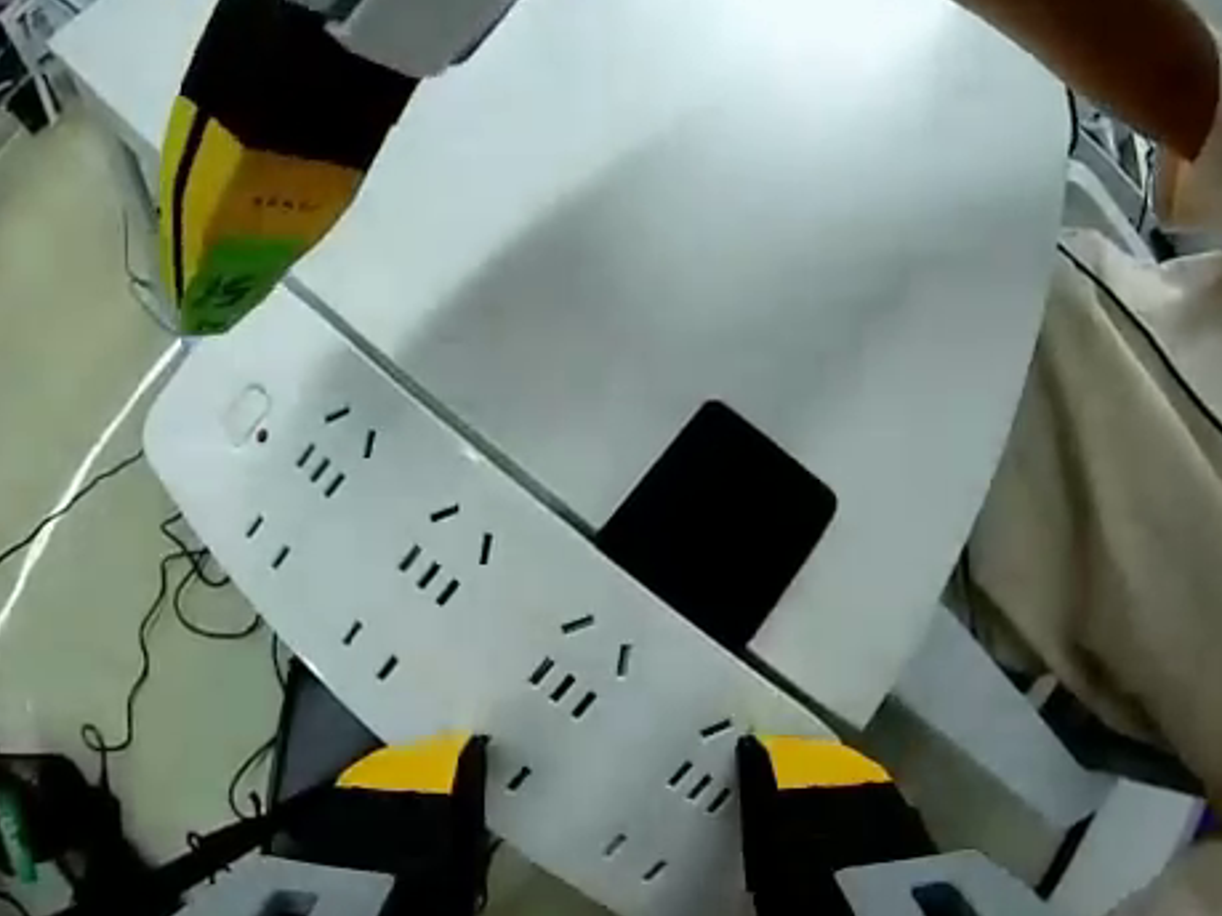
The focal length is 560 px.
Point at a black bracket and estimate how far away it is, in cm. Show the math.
Position in the image: (720, 520)
Opposite edges: (653, 470), (792, 578)
Apparent span = √((792 − 653)² + (578 − 470)²) = 176 px
Real span ≈ 4.9 cm
Depth = focal length × real span / apparent span = 560 × 4.9 / 176 = 15.6 cm
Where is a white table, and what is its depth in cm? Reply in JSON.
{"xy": [725, 161], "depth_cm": 19.0}
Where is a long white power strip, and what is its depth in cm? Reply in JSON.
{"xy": [472, 600], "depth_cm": 12.8}
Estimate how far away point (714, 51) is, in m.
0.217
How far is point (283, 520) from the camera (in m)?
0.131
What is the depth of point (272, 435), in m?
0.136
